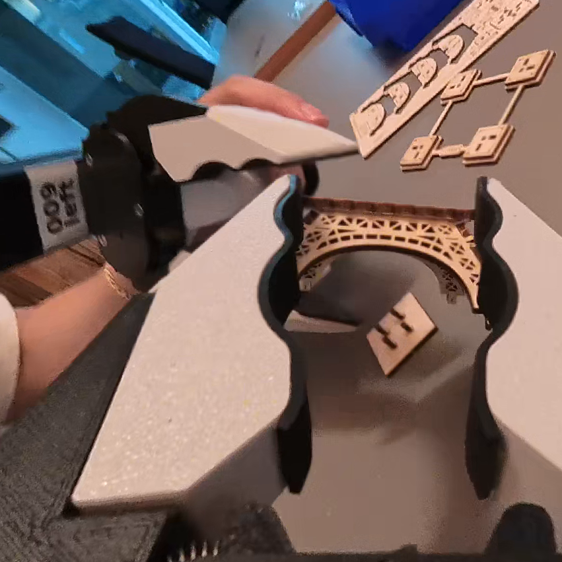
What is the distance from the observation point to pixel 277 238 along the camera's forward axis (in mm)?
108

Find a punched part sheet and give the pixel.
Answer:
[441,67]

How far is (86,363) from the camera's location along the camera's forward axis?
88mm

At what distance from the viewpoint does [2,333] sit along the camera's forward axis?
1.463ft

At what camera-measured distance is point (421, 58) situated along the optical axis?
16.40 inches

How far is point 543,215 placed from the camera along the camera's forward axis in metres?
0.22

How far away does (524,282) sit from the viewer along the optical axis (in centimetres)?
8.8

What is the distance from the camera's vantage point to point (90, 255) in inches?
39.80

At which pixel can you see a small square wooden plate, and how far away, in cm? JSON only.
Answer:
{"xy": [400, 338], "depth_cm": 24.8}

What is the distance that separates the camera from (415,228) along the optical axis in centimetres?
16.0

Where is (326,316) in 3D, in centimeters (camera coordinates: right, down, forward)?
(2.1, 1.2, 21.4)
